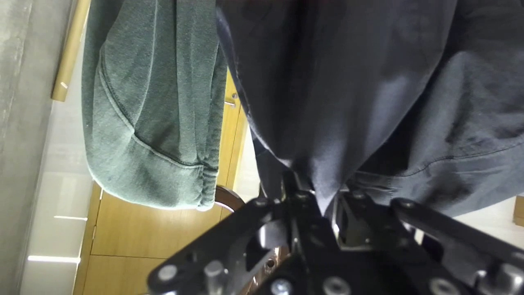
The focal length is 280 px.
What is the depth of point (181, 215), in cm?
227.6
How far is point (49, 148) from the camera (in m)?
2.053
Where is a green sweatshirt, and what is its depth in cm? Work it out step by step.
Location: (156, 102)
Opposite edges: (82, 100), (223, 105)
Apparent span = √((223 − 82)² + (105 − 100)²) = 141 px
True span ≈ 13.1 cm
Distance = focal length × true span ÷ apparent span = 280 × 13.1 ÷ 141 = 26.0 cm
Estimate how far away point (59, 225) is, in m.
2.085
